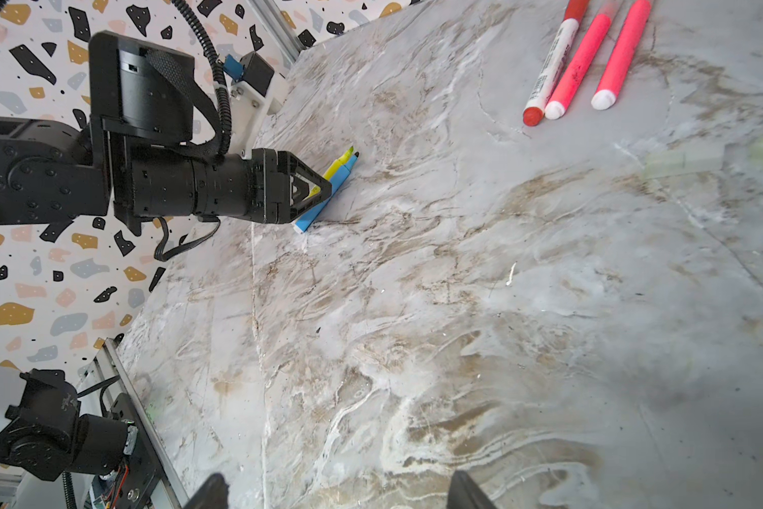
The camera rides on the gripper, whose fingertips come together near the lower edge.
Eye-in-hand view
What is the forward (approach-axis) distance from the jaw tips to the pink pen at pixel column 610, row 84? 23.9 cm
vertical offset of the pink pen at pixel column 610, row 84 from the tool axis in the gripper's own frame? 10.4 cm up
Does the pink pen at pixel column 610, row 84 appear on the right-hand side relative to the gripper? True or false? true
